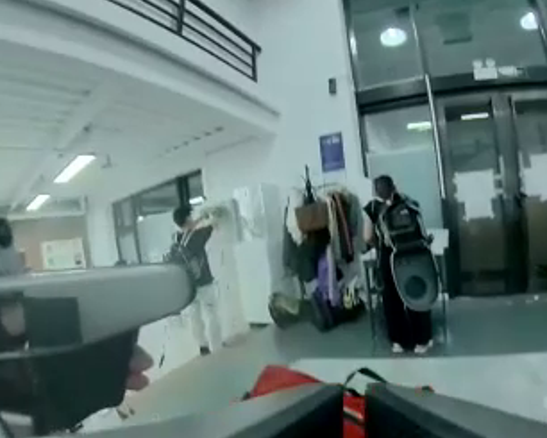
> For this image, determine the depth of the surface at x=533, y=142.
208.7 cm.
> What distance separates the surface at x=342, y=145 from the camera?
301.3 cm.
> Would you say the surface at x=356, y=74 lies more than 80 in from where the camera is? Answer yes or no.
Yes.
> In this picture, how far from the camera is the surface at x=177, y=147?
433.8 cm.
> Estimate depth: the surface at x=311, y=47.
320.8 cm.
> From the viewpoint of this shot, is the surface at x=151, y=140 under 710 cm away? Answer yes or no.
Yes.
